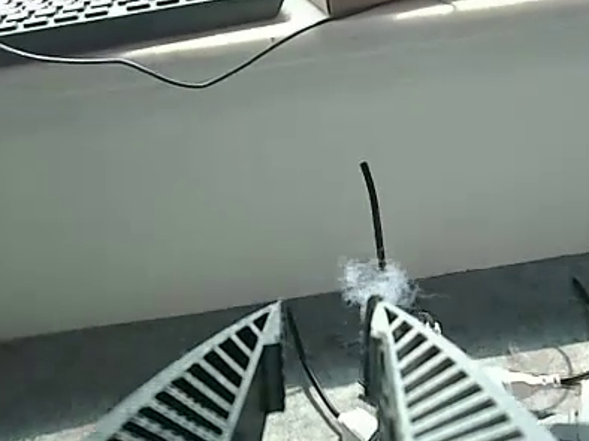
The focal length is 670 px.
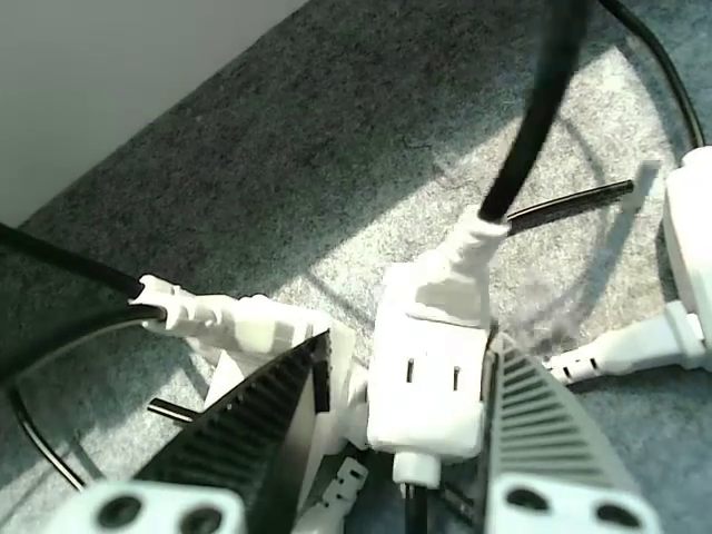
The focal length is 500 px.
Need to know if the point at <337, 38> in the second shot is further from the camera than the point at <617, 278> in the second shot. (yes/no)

Yes.

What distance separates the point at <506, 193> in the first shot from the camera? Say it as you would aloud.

Fifty-seven centimetres.

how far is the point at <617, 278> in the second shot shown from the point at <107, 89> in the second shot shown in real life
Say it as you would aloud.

Twenty-one centimetres.

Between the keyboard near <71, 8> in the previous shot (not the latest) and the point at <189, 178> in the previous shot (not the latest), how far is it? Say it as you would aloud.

Fifteen centimetres.

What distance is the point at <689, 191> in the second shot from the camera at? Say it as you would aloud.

Twelve centimetres.

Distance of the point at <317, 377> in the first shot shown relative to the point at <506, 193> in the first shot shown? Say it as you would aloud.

Twenty-two centimetres.

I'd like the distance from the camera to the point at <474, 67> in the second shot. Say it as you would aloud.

Nineteen centimetres.

